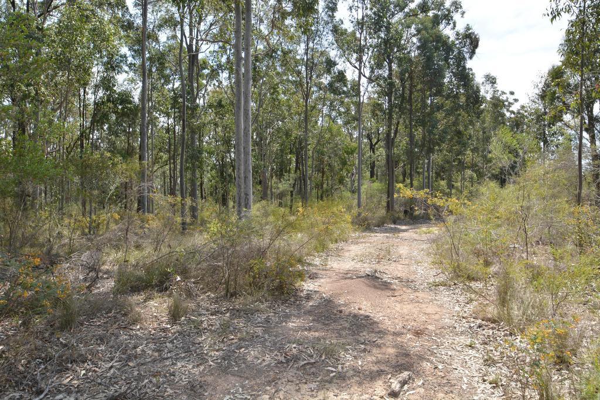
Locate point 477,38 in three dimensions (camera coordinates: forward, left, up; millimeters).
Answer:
(22844, -11461, 10422)

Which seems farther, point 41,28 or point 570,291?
point 41,28

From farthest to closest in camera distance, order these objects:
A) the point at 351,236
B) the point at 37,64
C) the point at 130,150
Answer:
the point at 130,150 > the point at 351,236 > the point at 37,64

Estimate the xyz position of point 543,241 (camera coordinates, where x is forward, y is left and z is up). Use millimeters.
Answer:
(7918, -5438, -929)

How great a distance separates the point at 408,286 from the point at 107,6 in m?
15.8

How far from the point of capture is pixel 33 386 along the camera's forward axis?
304 centimetres

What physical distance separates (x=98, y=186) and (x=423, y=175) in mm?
22298

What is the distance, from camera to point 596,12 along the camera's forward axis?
5.92 m

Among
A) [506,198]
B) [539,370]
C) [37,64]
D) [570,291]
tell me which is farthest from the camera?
[506,198]

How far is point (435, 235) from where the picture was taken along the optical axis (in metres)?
11.6

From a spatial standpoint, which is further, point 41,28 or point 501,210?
point 41,28

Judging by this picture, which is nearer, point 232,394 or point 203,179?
point 232,394

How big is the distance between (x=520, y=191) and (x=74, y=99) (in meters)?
24.5

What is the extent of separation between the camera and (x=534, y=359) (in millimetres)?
3104

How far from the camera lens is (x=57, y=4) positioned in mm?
13555

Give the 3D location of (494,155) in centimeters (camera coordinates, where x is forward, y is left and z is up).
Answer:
(2348, -1287, 295)

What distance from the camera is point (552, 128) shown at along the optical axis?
12914 mm

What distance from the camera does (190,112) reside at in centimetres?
1474

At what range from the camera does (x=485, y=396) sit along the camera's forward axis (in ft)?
9.62

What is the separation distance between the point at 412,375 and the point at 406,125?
22.4m

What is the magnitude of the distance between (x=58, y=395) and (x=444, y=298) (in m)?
5.03

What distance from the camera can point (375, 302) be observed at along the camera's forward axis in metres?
5.39

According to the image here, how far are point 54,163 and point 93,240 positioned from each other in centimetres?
205
